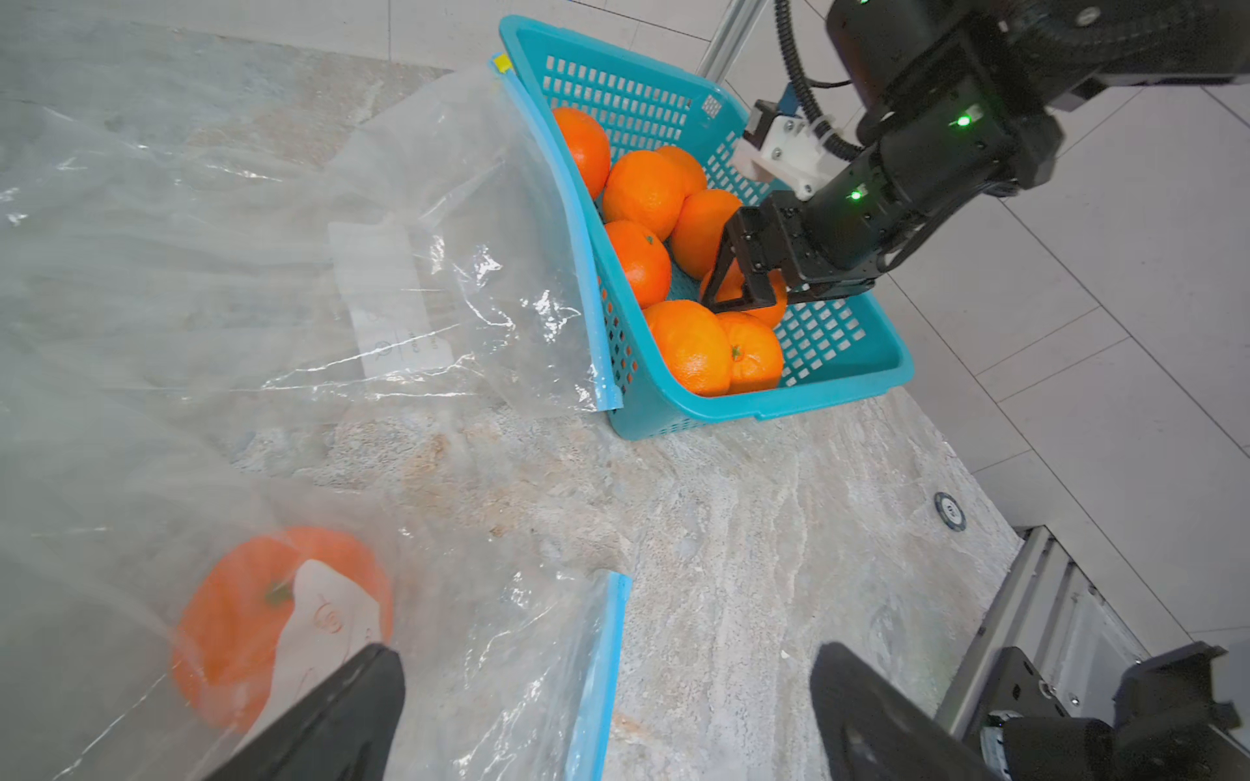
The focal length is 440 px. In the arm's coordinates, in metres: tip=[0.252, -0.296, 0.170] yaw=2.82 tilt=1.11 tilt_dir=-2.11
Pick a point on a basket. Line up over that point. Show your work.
Basket: pixel (710, 405)
Going straight down, the gripper lands at: (485, 689)
Gap right in the image ≈ 0.086 m
Gap up in the image ≈ 0.121 m
Image right, in the arm's axes = (cos(yaw), sin(yaw)) = (cos(2.82), sin(2.82)) = (-0.949, 0.316)
Image up, in the arm's axes = (-sin(yaw), cos(yaw)) = (-0.316, -0.949)
Move = gap right * image right + gap up * image up = 0.086 * (-0.949, 0.316) + 0.121 * (-0.316, -0.949) = (-0.120, -0.088) m
Goal = tip + move = (0.252, -0.296) + (-0.120, -0.088) = (0.132, -0.384) m
Distance to move = sqrt((-0.120)^2 + (-0.088)^2) = 0.149 m
Lined up before moving (within 0.02 m)? 0.149 >= 0.02, so no
